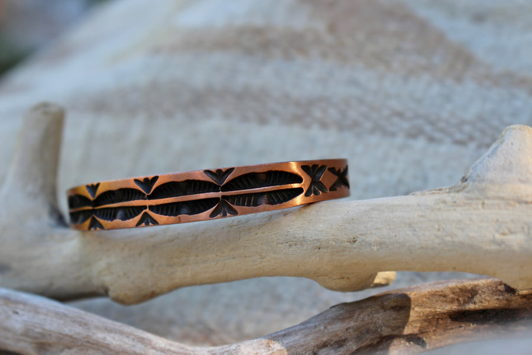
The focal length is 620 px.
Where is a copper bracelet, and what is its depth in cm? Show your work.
Location: (207, 194)
Opposite edges: (70, 209), (346, 178)
Size in pixels = sqrt((346 - 70)^2 + (209 - 178)^2) = 278 px
True size ≈ 6.0 cm
Distance from the camera = focal length * true size / size in pixels = 620 * 6.0 / 278 = 13.4 cm
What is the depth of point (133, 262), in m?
0.151
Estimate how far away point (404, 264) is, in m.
0.123
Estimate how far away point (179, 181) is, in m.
0.134
